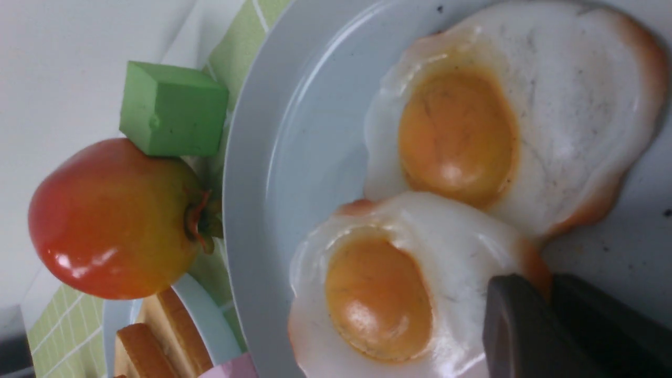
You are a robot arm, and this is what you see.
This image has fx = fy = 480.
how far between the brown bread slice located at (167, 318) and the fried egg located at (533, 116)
approximately 22.4 centimeters
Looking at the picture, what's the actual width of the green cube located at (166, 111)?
approximately 4.7 centimeters
